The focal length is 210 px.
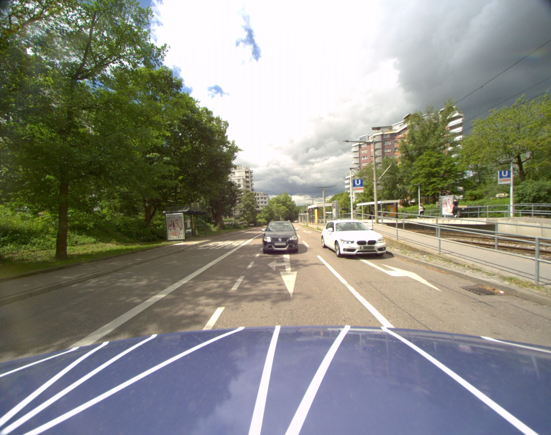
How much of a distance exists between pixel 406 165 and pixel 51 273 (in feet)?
202

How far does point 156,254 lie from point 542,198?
33.5m

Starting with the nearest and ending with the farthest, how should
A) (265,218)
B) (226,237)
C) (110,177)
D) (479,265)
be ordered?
(479,265) < (110,177) < (226,237) < (265,218)

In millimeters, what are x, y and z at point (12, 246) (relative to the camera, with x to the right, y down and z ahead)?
(-13305, 1473, 10555)

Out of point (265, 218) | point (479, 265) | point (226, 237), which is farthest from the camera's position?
point (265, 218)

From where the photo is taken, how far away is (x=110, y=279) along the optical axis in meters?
6.40

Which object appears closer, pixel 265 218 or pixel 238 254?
pixel 238 254

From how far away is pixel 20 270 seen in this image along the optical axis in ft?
26.3

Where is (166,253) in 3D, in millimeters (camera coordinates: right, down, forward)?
(-5814, 1909, 10951)

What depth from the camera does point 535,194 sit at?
19.9 metres

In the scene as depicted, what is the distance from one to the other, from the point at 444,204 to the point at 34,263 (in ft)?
96.8

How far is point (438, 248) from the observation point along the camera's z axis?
24.6 ft

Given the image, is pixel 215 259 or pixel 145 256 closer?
pixel 215 259

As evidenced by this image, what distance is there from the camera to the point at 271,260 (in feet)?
27.9

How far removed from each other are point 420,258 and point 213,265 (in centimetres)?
741

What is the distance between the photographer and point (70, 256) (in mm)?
10981

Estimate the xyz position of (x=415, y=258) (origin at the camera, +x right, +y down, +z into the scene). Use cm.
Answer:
(483, 143, 702)

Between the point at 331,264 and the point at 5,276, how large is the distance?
35.8 feet

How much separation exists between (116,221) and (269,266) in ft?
53.5

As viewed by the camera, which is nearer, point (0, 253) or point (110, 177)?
point (110, 177)

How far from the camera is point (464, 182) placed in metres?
41.4

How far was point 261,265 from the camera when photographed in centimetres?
751

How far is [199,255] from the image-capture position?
34.3 ft
